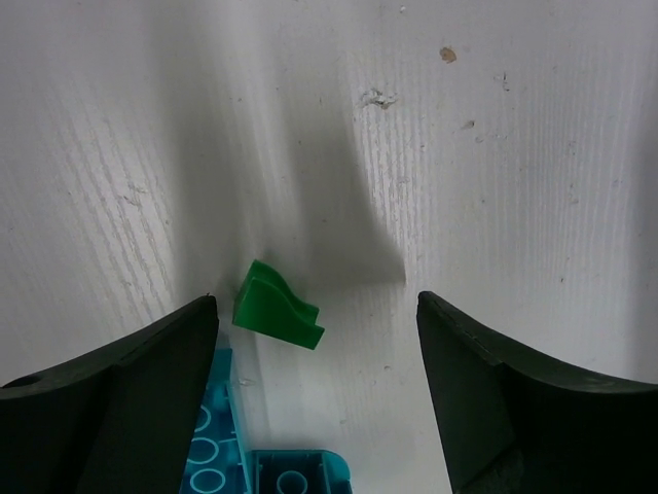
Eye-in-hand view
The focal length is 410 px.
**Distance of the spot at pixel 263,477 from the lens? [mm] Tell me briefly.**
Around 170 millimetres.

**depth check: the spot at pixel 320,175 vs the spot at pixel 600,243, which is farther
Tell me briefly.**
The spot at pixel 600,243 is further.

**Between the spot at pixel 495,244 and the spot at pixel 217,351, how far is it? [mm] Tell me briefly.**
I get 118 millimetres.

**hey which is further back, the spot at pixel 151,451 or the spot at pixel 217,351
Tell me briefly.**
Looks like the spot at pixel 217,351.

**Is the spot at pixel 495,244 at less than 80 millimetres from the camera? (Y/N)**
N

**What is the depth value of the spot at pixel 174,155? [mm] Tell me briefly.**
That's 131 millimetres.

